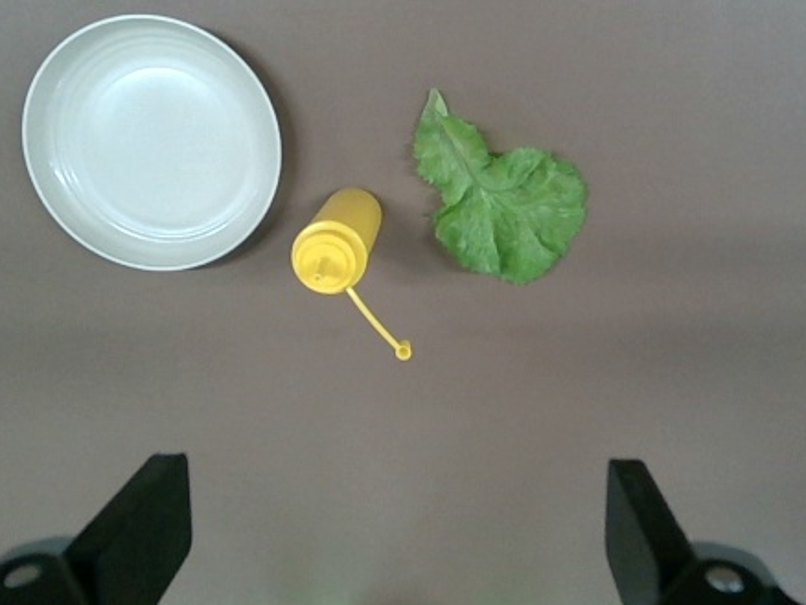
(1) Where's the lettuce located at (510,217) relative to the claw, left or right? Answer in a sentence.
Solution: The lateral correction needed for the lettuce located at (510,217) is to the right.
(2) In which lateral direction, left or right, does the yellow squeeze bottle located at (330,251) sit relative to the gripper? Answer in a sentence.
Solution: With respect to the fingers, the yellow squeeze bottle located at (330,251) is located on the left.
(3) Which vertical way does the arm shift, in its camera's picture, to aim straight at the lettuce located at (510,217)? Answer in a sentence.
Solution: In image space, the end effector points at the lettuce located at (510,217) after moving up.
(4) What's the image-vertical offset of the yellow squeeze bottle located at (330,251) from the gripper's line in the wrist camera? Answer in a sentence.
Solution: In the gripper's frame, the yellow squeeze bottle located at (330,251) sits relative to its pointing line, up or down, at 0.007 m up.
